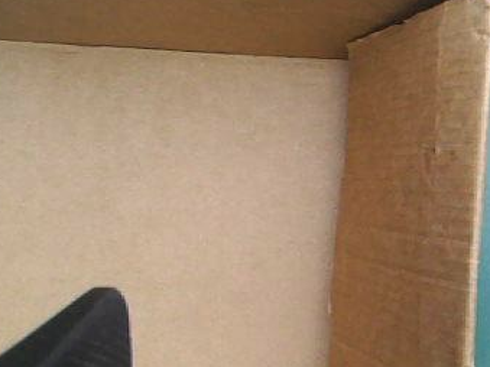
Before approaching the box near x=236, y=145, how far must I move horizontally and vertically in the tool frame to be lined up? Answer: 0.043 m left, then 0.041 m down
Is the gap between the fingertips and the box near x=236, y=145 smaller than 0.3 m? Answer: yes
